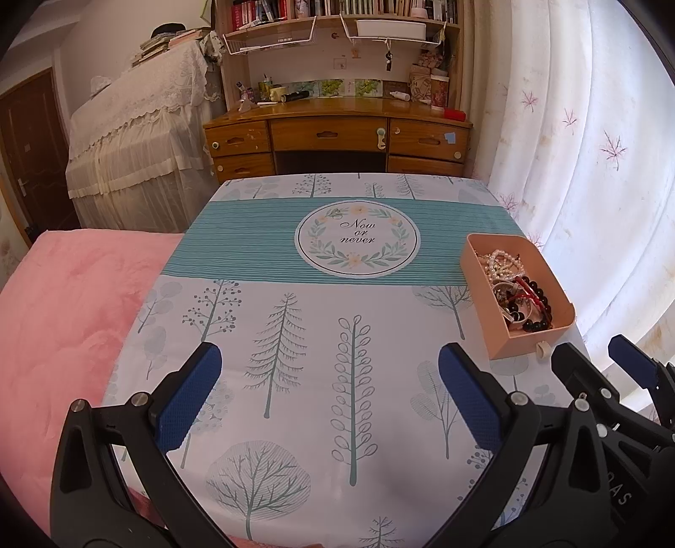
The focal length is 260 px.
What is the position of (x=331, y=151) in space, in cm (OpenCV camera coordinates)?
(0.5, -48.4, 102.9)

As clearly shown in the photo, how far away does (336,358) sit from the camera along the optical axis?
0.879 feet

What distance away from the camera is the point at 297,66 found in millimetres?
1195

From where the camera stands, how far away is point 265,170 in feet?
3.713

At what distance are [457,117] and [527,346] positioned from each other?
3.169 ft

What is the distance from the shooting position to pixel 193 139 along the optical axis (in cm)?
106.6

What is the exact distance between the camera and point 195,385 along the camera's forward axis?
8.1 centimetres

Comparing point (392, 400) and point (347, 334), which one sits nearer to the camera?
point (392, 400)

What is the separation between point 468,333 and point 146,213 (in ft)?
5.450

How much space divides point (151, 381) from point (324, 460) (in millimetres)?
225

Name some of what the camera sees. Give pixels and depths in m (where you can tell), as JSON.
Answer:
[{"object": "wooden desk", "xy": [338, 139], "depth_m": 0.985}, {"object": "pink blanket", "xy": [63, 304]}]

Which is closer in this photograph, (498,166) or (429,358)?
(429,358)

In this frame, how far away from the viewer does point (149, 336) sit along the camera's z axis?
0.287 m

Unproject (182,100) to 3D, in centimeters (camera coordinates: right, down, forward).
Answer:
(-75.3, -83.5, 95.8)

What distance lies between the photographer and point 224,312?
0.318 meters

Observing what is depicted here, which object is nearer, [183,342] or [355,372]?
[355,372]

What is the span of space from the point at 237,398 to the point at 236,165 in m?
1.142

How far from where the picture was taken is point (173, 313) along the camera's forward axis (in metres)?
0.318
